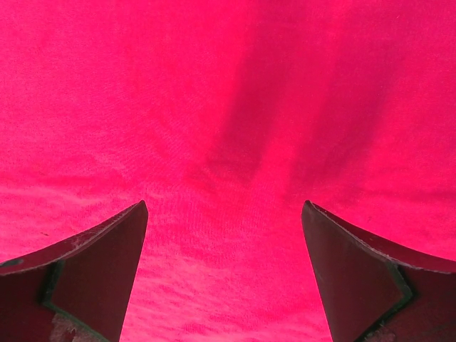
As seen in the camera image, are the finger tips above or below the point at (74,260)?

above

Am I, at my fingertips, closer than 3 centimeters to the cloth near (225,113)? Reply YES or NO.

NO

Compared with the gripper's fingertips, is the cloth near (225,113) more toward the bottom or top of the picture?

top

